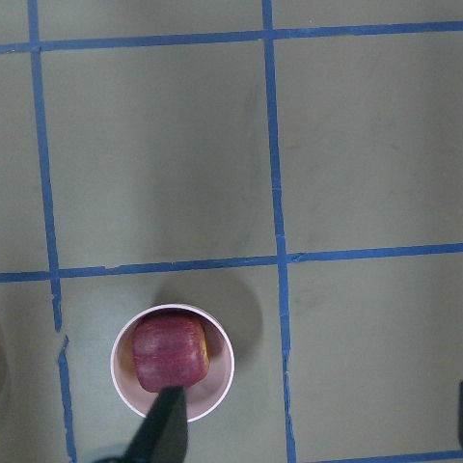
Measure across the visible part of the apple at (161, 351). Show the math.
Physical size ≈ 7.1 cm
Edges: (133, 356), (205, 344)
Size in the image = √((205 - 133)² + (356 - 344)²) = 73 px
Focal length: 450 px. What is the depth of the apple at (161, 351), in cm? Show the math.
Distance from the camera = focal length × physical size / size in the image = 450 × 7.1 / 73 = 43.8 cm
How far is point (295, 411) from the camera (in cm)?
50.2
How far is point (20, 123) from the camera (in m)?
0.468
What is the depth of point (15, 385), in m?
0.488
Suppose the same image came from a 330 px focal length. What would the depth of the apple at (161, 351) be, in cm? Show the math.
Distance from the camera = focal length × physical size / size in the image = 330 × 7.1 / 73 = 32.1 cm
